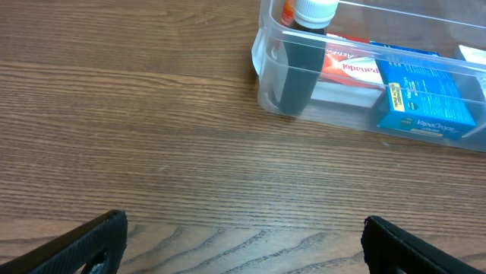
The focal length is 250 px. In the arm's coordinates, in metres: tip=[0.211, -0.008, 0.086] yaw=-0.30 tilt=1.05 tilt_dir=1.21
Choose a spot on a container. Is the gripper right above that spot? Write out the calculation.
Container: at (430, 26)
Where the gripper would land: (227, 261)
Error right in the picture ≈ 0.210 m
Error up in the picture ≈ 0.227 m
Picture right, in the arm's axes = (cos(yaw), sin(yaw)) = (cos(-0.30), sin(-0.30)) = (0.955, -0.296)
Picture up, in the arm's axes = (-sin(yaw), cos(yaw)) = (0.296, 0.955)
Move = error right × picture right + error up × picture up = 0.210 × (0.955, -0.296) + 0.227 × (0.296, 0.955) = (0.268, 0.155) m
Target = tip + move = (0.211, -0.008) + (0.268, 0.155) = (0.479, 0.147) m
Length of the move = √(0.268² + 0.155²) = 0.310 m
Lined up (within 0.02 m)? 0.310 ≥ 0.02, so no
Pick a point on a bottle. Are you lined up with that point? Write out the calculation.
Bottle: at (314, 11)
Where the gripper would land: (227, 261)
Error right in the picture ≈ 0.048 m
Error up in the picture ≈ 0.139 m
Picture right, in the arm's axes = (cos(yaw), sin(yaw)) = (cos(-0.30), sin(-0.30)) = (0.955, -0.296)
Picture up, in the arm's axes = (-sin(yaw), cos(yaw)) = (0.296, 0.955)
Move = error right × picture right + error up × picture up = 0.048 × (0.955, -0.296) + 0.139 × (0.296, 0.955) = (0.087, 0.119) m
Target = tip + move = (0.211, -0.008) + (0.087, 0.119) = (0.298, 0.111) m
Length of the move = √(0.087² + 0.119²) = 0.147 m
Lined up (within 0.02 m)? 0.147 ≥ 0.02, so no
